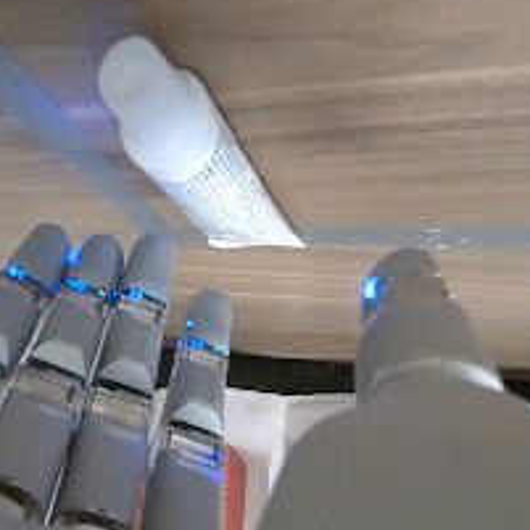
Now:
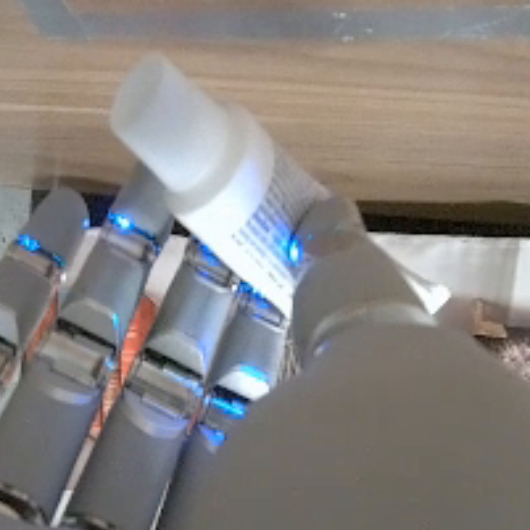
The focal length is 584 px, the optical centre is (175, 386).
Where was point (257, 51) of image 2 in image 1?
[348, 254]
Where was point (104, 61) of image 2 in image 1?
[201, 259]
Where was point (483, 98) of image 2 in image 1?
out of view
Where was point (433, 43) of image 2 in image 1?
out of view
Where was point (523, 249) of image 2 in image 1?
out of view
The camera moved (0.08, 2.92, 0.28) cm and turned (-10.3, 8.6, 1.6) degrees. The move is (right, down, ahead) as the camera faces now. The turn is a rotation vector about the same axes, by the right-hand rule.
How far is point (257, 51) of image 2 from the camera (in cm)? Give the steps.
Same point in image 1: (348, 254)
Lens distortion: small, but non-square pixels can throw off triangulation
Depth by eye: about 24.0 cm
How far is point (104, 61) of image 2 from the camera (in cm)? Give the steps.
Same point in image 1: (201, 259)
Lens distortion: small, but non-square pixels can throw off triangulation
Depth by eye: about 26.8 cm
